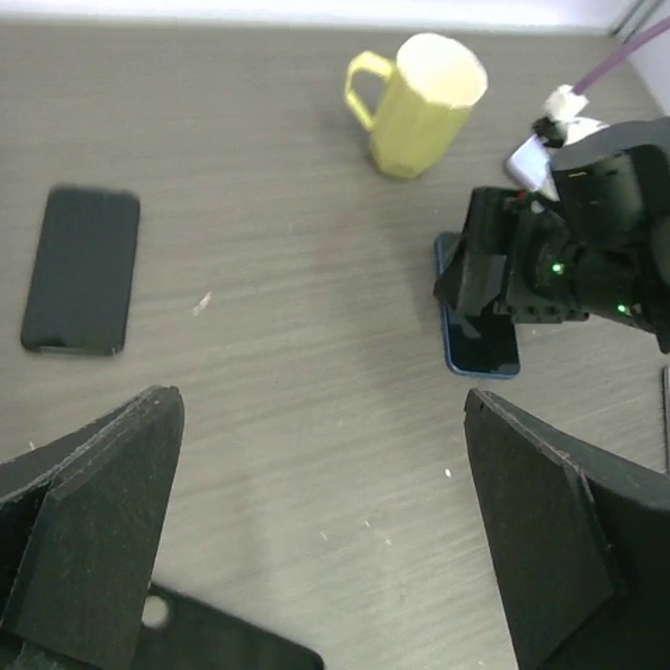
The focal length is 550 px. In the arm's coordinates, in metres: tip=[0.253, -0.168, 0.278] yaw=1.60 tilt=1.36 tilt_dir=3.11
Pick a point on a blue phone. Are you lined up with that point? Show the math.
Blue phone: at (480, 348)
Where the gripper would land if it went straight down: (223, 533)
Error right in the picture ~ 0.211 m
Error up in the picture ~ 0.160 m
Picture right, in the arm's axes = (cos(yaw), sin(yaw)) = (cos(1.60), sin(1.60)) = (-0.029, 1.000)
Picture up, in the arm's axes = (-sin(yaw), cos(yaw)) = (-1.000, -0.029)
Move = error right * picture right + error up * picture up = 0.211 * (-0.029, 1.000) + 0.160 * (-1.000, -0.029) = (-0.166, 0.206) m
Target = tip + move = (0.253, -0.168) + (-0.166, 0.206) = (0.087, 0.038) m
Distance to move = sqrt((-0.166)**2 + 0.206**2) = 0.265 m
Lined up (within 0.02 m)? 0.265 >= 0.02, so no
